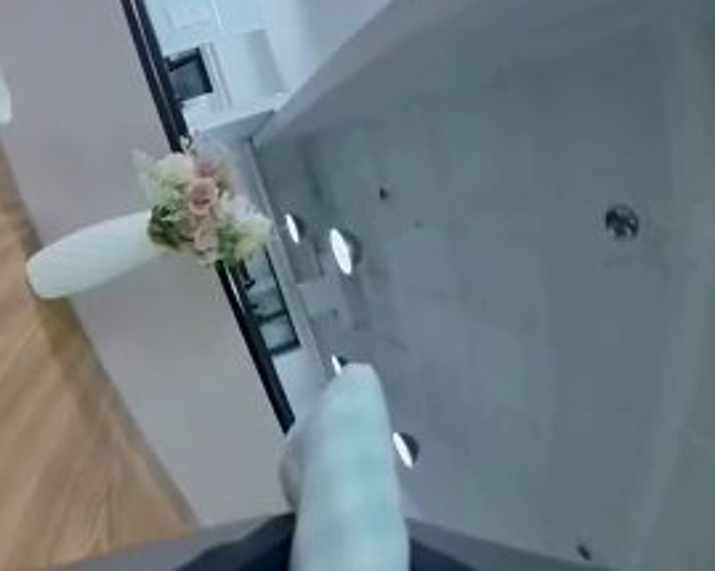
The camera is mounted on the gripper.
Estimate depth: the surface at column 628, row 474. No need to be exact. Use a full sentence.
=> From the viewpoint of this photo, the surface at column 628, row 474 is 279 centimetres away.
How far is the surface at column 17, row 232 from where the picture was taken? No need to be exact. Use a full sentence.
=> Looking through the camera, the surface at column 17, row 232 is about 42 centimetres away.
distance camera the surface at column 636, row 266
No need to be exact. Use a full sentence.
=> The camera is separated from the surface at column 636, row 266 by 244 centimetres.
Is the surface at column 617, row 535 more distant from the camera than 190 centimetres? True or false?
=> True.
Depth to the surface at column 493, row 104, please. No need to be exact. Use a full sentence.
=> The surface at column 493, row 104 has a depth from the camera of 309 centimetres.
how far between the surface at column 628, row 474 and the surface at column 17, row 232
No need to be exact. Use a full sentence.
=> The distance from the surface at column 628, row 474 to the surface at column 17, row 232 is 393 centimetres.
